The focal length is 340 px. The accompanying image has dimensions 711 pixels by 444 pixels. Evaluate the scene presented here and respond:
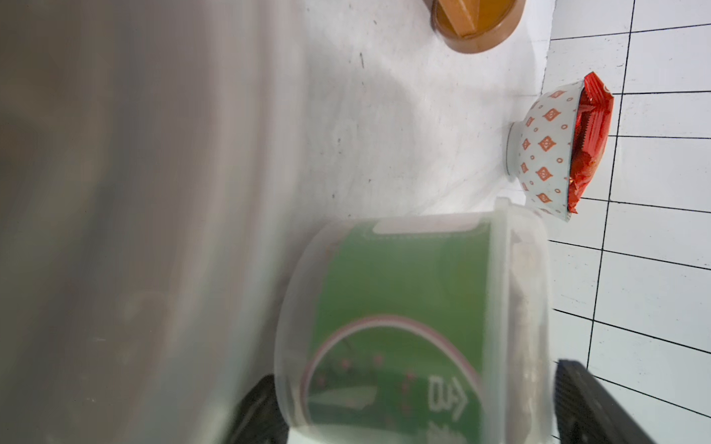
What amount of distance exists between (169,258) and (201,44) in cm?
4.1

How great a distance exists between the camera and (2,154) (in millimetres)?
53

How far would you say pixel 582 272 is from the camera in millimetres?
397

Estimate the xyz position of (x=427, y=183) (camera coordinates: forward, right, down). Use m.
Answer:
(0.166, 0.037, -0.018)

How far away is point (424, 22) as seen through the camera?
0.138 meters

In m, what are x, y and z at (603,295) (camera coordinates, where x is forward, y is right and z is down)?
(0.385, 0.303, 0.084)

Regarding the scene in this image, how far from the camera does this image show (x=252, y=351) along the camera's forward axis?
0.315ft

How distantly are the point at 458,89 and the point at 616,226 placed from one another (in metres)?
0.332

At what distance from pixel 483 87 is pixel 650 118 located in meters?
0.299

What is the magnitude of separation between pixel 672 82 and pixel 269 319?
0.491 m

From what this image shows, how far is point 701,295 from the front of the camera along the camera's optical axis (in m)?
0.329

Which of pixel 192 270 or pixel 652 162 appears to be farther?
pixel 652 162

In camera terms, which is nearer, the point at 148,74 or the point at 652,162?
the point at 148,74

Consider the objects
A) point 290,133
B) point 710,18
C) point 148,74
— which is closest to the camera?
point 148,74

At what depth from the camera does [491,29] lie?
0.404 ft

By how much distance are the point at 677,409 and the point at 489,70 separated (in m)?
0.409

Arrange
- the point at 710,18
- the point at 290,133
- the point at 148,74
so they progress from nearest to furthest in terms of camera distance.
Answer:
the point at 148,74, the point at 290,133, the point at 710,18

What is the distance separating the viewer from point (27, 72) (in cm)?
5.3

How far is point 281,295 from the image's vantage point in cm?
10.1

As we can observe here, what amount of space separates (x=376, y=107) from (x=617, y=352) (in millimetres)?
437

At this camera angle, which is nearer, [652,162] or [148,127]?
[148,127]

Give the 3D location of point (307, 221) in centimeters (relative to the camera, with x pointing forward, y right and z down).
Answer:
(10.3, -1.3, 0.0)

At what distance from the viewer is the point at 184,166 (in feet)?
0.237
